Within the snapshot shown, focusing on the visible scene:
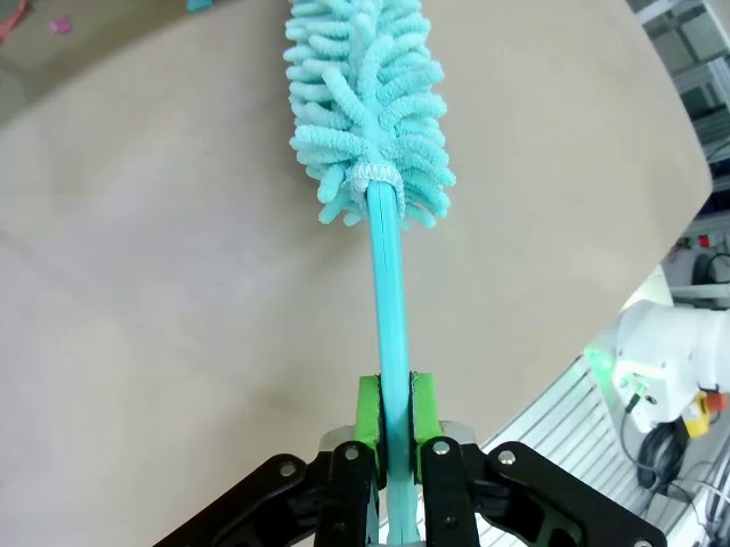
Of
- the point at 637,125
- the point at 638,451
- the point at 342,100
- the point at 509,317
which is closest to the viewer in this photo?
the point at 342,100

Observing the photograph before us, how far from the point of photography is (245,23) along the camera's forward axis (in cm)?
26.5

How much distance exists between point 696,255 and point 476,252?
2.302 meters

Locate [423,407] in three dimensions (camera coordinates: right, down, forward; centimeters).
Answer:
(1.6, 3.9, 12.4)

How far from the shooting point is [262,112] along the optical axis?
269 millimetres

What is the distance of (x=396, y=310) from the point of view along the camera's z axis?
0.134 m

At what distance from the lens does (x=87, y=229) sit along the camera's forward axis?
0.228 metres

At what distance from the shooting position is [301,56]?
0.149m

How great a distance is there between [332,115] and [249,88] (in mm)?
170

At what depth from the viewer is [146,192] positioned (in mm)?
242

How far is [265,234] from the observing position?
26.7cm

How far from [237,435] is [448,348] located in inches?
6.50

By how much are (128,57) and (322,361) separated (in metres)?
0.267

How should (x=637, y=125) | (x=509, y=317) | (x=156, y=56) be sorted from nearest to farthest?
(x=156, y=56)
(x=509, y=317)
(x=637, y=125)

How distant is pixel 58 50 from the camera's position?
21.7 cm

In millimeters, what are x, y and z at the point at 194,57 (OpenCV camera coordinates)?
(-129, -163, 253)

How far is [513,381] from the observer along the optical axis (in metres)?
0.324

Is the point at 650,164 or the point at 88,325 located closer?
the point at 88,325

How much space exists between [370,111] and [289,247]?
152 millimetres

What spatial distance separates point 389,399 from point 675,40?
3488 millimetres

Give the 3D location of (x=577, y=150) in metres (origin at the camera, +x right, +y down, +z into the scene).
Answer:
(0.202, -0.128, 0.360)

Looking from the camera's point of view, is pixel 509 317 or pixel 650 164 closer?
pixel 509 317

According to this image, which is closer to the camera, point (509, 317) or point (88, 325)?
point (88, 325)
